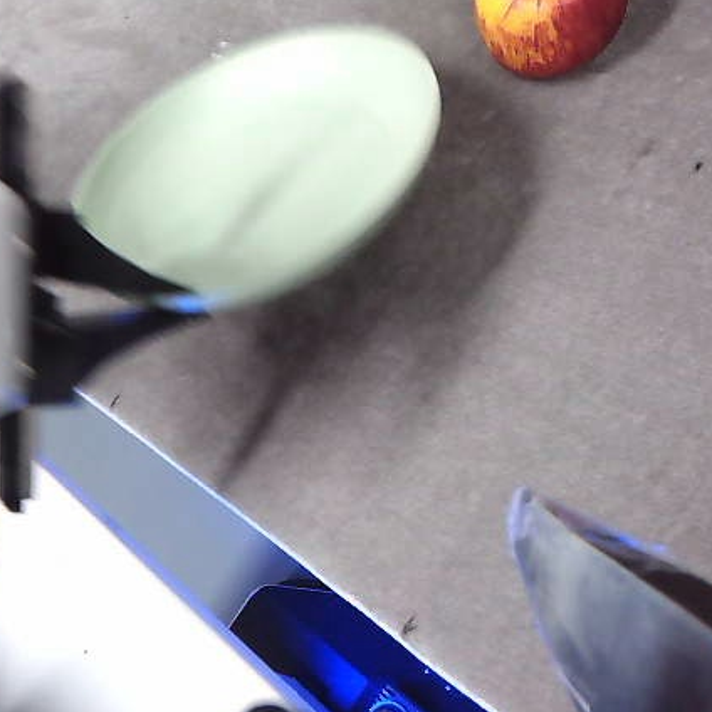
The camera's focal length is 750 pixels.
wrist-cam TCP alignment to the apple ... 13.7 centimetres to the right, 9.8 centimetres up
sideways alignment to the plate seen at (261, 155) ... 0.3 centimetres to the right
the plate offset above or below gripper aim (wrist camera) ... 2.6 centimetres up
